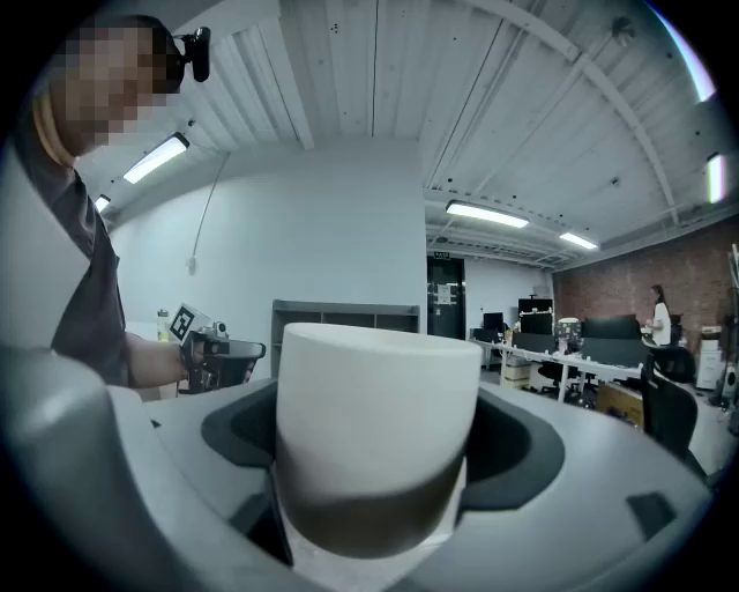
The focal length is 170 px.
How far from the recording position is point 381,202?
1.208m

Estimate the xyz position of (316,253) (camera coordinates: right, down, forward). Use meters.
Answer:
(-0.384, -0.289, 1.155)

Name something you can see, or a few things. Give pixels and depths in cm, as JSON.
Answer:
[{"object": "cup", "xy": [378, 405], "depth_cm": 4.9}]

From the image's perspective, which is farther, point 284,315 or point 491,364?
point 491,364

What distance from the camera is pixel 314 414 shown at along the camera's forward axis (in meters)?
0.053

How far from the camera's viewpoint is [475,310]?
151.85 inches

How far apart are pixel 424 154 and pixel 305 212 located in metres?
1.372

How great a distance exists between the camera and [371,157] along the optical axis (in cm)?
125.2

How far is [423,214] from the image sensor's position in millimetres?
1212

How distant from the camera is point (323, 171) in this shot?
1.224 m

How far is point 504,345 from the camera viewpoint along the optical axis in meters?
2.546

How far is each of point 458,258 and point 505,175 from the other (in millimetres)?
2591

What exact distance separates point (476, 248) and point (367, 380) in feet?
14.759

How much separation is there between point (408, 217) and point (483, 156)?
1.273m

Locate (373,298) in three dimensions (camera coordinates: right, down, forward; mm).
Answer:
(6, 21, 1138)

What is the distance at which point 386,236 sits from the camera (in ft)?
3.880

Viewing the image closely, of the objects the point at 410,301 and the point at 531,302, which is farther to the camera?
the point at 531,302

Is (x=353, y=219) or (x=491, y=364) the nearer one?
(x=353, y=219)
